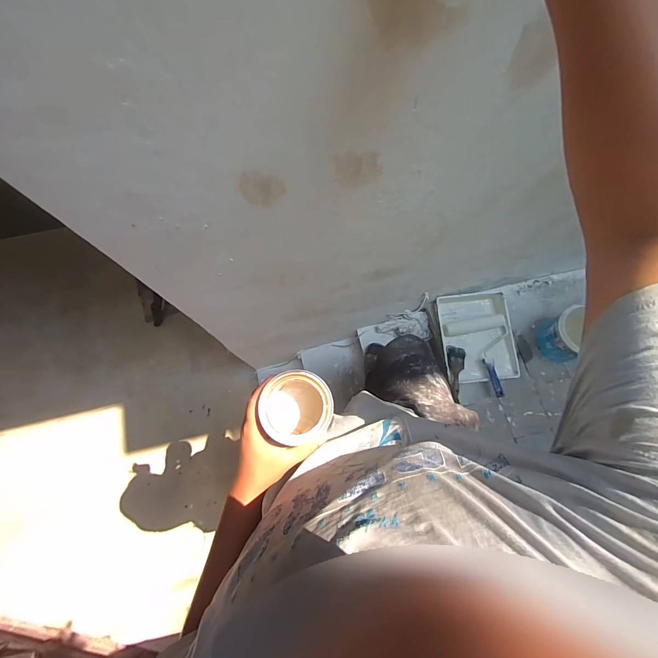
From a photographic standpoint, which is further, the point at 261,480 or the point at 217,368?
the point at 217,368

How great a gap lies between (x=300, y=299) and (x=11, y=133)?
2.423ft

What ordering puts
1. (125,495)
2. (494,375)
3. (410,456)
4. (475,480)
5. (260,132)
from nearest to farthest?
(475,480) → (410,456) → (260,132) → (494,375) → (125,495)

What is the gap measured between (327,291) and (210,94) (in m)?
0.627

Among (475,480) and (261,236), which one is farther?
(261,236)

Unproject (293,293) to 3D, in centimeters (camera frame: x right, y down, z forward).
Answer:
(-11.0, -10.9, 101.4)

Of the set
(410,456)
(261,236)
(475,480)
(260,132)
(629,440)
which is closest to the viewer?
(629,440)

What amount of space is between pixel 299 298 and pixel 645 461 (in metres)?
0.911

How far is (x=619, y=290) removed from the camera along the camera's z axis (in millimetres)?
283

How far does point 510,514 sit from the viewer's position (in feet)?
0.739

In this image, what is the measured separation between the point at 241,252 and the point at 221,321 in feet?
1.184

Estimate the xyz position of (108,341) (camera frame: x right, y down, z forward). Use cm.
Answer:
(-129.9, 7.6, 194.3)

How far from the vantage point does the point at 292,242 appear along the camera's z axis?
0.708m

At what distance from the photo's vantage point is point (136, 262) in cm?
66.4

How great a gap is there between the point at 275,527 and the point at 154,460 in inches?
72.43

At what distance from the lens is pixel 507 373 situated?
1304 millimetres

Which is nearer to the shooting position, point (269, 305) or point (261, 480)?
point (261, 480)

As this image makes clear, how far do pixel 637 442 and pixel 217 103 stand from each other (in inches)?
20.52

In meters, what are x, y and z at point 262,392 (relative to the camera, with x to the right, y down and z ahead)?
(-0.091, 0.087, 0.451)

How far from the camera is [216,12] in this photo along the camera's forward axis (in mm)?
324

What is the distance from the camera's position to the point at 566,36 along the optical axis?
0.835ft

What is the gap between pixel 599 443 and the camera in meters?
0.233

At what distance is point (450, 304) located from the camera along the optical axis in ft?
4.692
